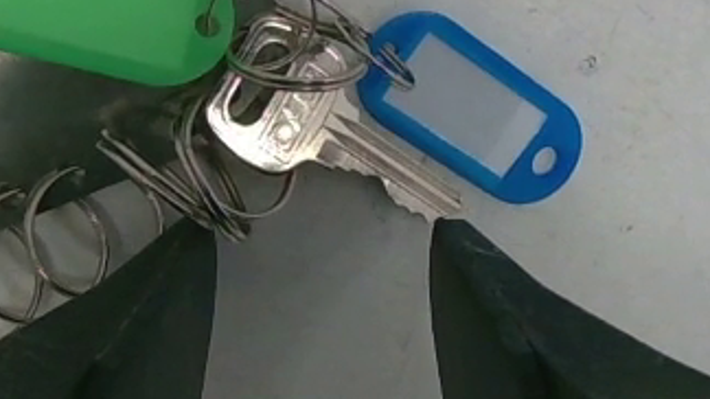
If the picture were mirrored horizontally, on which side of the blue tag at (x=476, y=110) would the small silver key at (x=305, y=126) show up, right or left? right
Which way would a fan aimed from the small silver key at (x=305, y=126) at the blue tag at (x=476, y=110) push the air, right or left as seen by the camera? right
